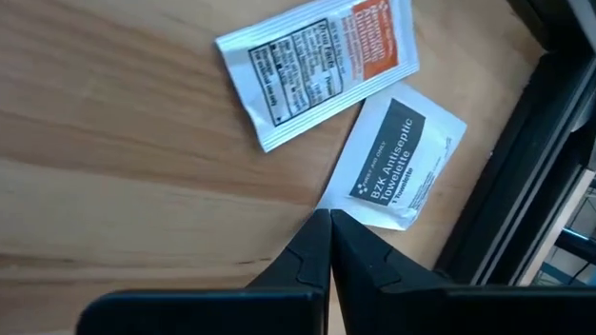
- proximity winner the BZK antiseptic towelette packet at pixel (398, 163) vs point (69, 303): Point (69, 303)
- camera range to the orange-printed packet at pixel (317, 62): 3 inches
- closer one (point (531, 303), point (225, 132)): Point (531, 303)
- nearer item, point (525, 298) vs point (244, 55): Point (525, 298)
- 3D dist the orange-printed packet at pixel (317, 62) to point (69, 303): 4 inches
